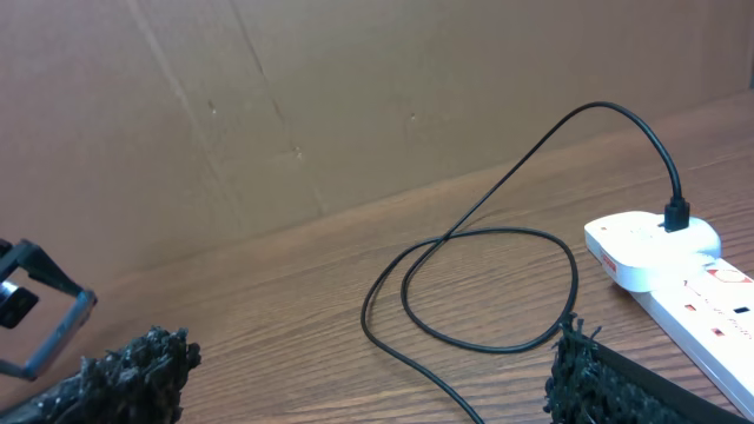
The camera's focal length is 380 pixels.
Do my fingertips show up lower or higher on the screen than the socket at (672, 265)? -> The fingertips are lower in the 2D image.
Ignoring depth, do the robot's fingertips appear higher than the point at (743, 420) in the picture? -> Yes.
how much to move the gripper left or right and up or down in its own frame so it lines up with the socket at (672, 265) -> In the tool frame, pointing the fingers straight at the socket at (672, 265) calls for a shift of 0.211 m to the right and 0.076 m down.
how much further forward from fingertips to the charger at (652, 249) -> Approx. 0.170 m.
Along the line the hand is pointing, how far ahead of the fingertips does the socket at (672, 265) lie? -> 0.158 m or so.
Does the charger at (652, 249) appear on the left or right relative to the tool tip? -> Right, judging by the image.
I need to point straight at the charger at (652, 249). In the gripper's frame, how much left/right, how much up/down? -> Move 0.203 m to the right and 0.070 m down.
